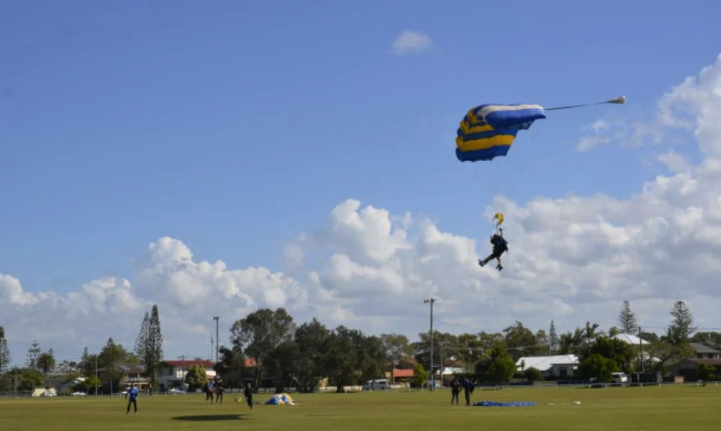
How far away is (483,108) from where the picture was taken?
117 feet

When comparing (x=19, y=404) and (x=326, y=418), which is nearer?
(x=326, y=418)

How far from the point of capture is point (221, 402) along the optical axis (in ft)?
202

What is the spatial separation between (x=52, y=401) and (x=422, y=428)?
181ft

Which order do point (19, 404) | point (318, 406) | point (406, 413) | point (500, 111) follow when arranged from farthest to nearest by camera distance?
point (19, 404), point (318, 406), point (406, 413), point (500, 111)

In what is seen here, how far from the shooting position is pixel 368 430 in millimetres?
30781

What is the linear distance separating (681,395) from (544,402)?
51.9ft

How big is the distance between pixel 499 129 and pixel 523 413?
13.7 metres

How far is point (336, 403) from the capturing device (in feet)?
197

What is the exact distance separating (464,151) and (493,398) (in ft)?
109

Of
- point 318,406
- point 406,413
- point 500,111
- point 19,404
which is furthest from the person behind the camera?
point 19,404

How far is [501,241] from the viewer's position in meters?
35.7

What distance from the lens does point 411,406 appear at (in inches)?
2076

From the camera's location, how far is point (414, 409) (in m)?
47.4

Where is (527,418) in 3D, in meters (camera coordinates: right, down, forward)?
(6.96, 8.44, 36.16)

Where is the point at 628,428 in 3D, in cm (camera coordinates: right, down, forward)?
(931, 740, 3019)

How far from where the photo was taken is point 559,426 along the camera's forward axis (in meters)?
31.4

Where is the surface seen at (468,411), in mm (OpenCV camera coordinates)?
(5454, 9857, 43781)

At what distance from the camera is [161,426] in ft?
116

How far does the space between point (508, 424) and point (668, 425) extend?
566 cm

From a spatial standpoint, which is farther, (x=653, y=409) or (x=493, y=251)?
(x=653, y=409)

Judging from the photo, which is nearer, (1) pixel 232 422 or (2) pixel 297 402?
(1) pixel 232 422

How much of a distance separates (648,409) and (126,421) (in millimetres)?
24931
